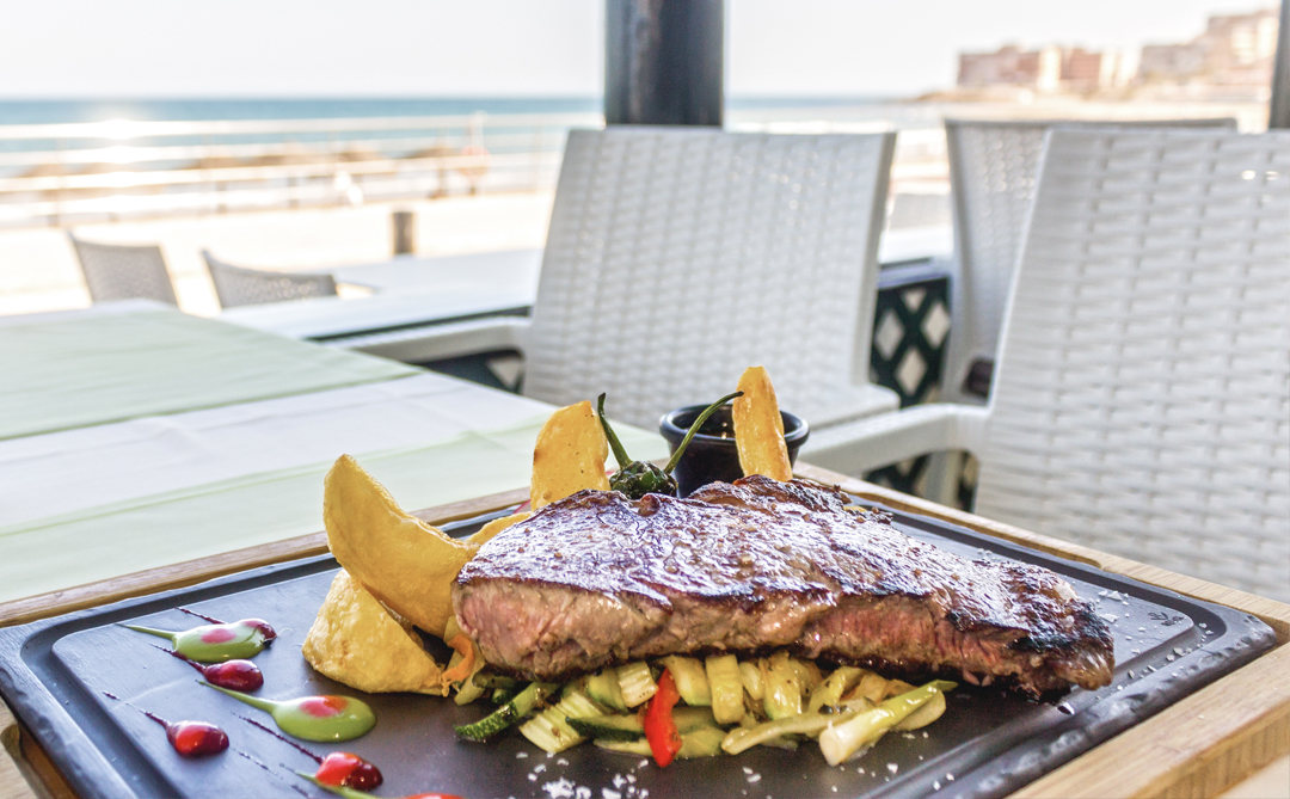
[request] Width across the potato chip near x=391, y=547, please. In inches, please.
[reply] 1.1in
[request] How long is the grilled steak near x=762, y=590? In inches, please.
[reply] 7.9in
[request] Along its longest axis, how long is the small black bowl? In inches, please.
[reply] 2.3in
